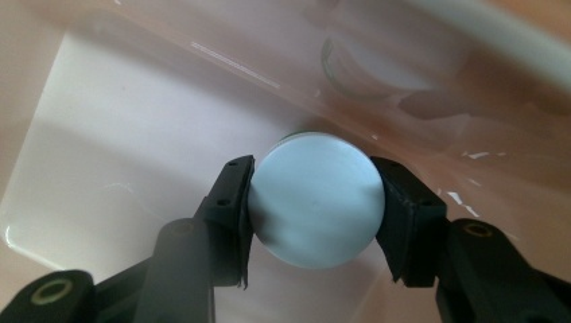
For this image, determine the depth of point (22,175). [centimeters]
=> 15.9 cm.
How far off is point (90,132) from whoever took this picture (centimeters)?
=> 15.5 cm.
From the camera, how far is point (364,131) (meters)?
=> 0.152 m.
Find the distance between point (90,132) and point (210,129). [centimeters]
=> 6.4 cm.
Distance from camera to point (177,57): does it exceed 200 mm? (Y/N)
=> N.
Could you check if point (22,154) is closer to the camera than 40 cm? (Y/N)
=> Y.
